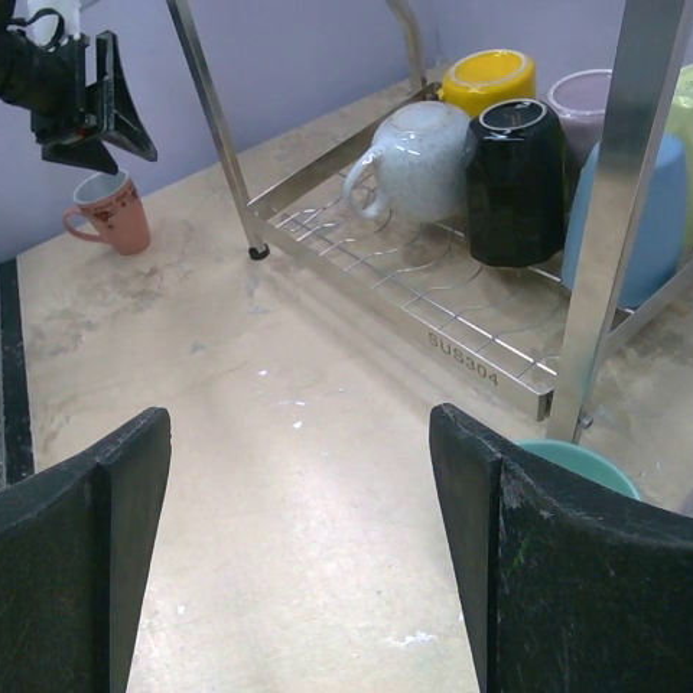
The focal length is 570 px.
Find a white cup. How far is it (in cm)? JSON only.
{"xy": [416, 152], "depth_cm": 48.3}
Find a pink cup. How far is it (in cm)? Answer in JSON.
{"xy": [109, 201], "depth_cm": 63.8}
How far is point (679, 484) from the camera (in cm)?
36.8
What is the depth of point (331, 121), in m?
0.812
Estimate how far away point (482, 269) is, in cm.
54.1
